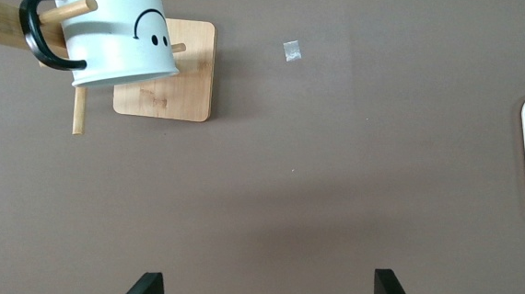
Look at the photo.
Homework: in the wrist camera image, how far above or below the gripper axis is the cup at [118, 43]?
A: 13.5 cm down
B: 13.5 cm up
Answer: B: 13.5 cm up
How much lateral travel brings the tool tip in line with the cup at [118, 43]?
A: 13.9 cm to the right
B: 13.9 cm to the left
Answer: B: 13.9 cm to the left
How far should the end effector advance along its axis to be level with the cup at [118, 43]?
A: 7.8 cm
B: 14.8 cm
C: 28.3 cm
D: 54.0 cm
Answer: B: 14.8 cm
